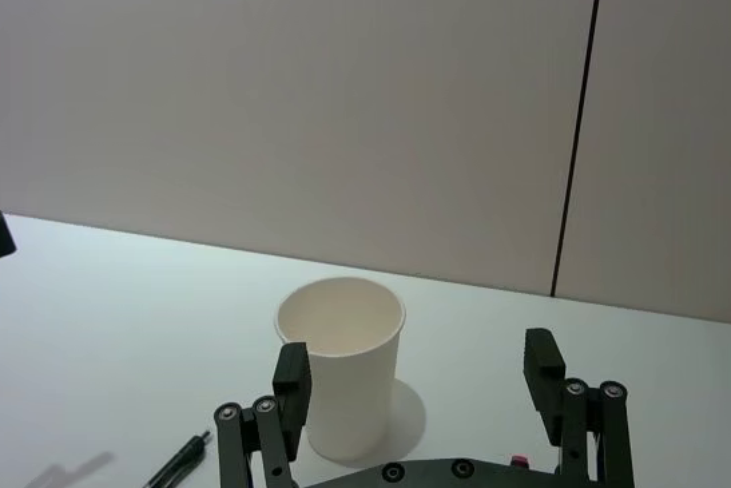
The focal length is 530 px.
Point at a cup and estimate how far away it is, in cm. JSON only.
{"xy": [349, 320], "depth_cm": 40.0}
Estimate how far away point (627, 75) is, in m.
0.451
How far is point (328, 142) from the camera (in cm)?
55.4
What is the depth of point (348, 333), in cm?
40.4
